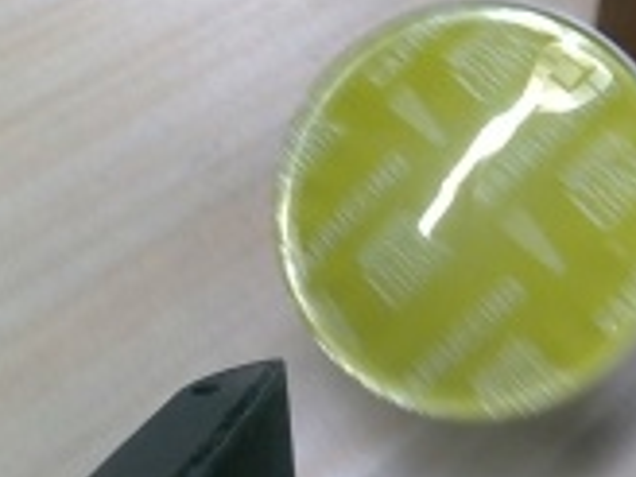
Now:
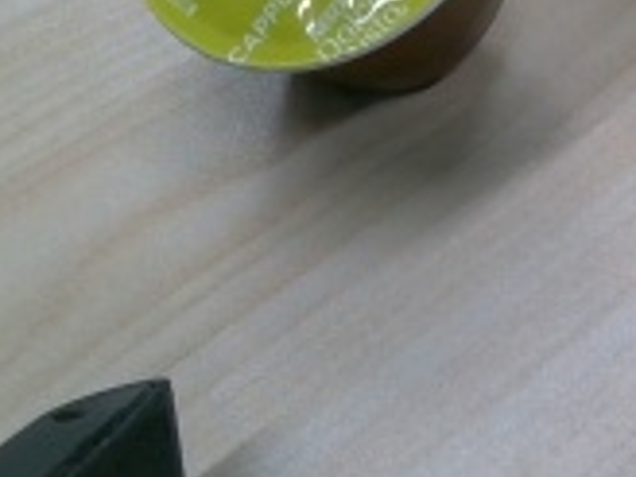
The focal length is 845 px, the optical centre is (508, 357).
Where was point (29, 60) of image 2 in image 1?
[149, 305]
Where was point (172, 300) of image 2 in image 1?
out of view
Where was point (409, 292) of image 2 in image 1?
out of view
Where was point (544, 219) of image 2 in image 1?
out of view
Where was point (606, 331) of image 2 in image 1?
out of view
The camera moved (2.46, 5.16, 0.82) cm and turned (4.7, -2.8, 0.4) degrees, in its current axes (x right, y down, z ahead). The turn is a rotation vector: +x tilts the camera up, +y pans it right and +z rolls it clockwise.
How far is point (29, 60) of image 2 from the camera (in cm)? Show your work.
Match in image 1: (149, 305)
Lens distortion: small
Without the rotation = (149, 305) rotated by (-4.7, 2.8, -0.4) degrees = (197, 377)
Disparity in y = 377 - 60 = 317 px
Pixels from centre = 377 - 357 = 20 px
Depth = (focal length * move down - pixels from centre * move ahead) / disparity = (845 * 5.16 - 20 * 0.82) / 317 = (4360.2 - 16.4) / 317 = 4343.8 / 317 = 13.7 cm
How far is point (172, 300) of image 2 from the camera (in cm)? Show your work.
Match in image 1: out of view, so can't triangulate
Depth by eye ≈ 11.6 cm
